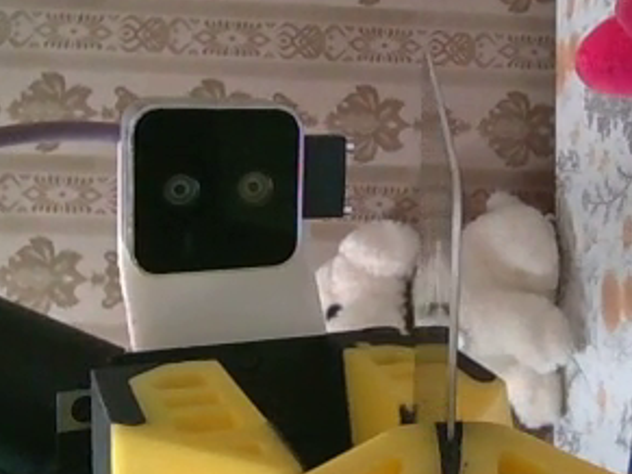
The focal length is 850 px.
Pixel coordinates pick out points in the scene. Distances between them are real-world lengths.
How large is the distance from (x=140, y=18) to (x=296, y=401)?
0.607 metres

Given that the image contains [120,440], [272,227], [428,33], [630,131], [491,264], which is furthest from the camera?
[428,33]

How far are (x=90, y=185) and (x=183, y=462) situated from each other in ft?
2.099

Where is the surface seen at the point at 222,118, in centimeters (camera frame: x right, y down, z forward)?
(-2.3, -3.0, 21.4)

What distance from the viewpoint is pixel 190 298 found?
0.727 feet

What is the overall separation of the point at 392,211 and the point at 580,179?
195 millimetres

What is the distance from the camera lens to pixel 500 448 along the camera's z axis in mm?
84

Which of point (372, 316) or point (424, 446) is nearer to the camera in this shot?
point (424, 446)

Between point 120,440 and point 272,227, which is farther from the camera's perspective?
point 272,227

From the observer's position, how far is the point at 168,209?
21.6 cm

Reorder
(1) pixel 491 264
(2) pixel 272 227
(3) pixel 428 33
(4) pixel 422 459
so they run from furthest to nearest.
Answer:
(3) pixel 428 33, (1) pixel 491 264, (2) pixel 272 227, (4) pixel 422 459

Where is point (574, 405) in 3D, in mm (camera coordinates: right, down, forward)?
(190, 124, 619)

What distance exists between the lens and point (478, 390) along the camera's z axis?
17.2cm

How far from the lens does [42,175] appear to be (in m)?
0.758

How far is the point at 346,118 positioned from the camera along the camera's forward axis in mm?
750

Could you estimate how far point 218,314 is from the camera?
0.224 meters

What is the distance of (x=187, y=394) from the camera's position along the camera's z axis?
17.4cm

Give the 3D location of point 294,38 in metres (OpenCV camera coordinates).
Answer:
(-0.019, -0.177, 0.752)

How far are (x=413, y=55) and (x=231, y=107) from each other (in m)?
0.559

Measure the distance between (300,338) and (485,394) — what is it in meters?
0.062

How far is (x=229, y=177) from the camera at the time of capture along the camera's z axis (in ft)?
0.715

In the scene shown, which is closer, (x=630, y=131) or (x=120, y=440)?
(x=120, y=440)

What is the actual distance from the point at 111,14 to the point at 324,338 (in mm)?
608
